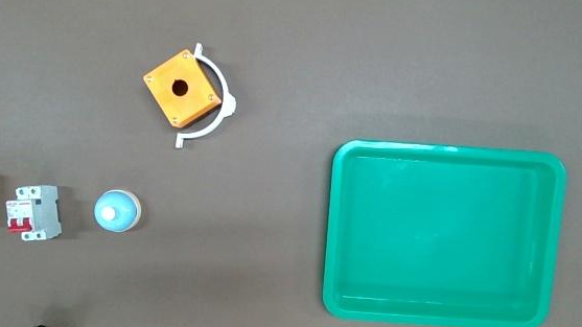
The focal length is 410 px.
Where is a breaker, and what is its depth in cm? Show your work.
Position in the image: (33, 210)
Opposite edges: (31, 186), (35, 240)
Size in the image = √((35 − 31)² + (240 − 186)²) = 54 px
Physical size ≈ 7.6 cm
Distance = focal length × physical size ÷ size in the image = 410 × 7.6 ÷ 54 = 57.7 cm
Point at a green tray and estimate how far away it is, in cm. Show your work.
Position in the image: (444, 231)
Opposite edges: (328, 227), (557, 243)
Size in the image = √((557 − 328)² + (243 − 227)²) = 230 px
Physical size ≈ 32.9 cm
Distance = focal length × physical size ÷ size in the image = 410 × 32.9 ÷ 230 = 58.6 cm
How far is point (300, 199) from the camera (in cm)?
60.7
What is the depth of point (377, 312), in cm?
59.4
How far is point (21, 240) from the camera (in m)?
0.623
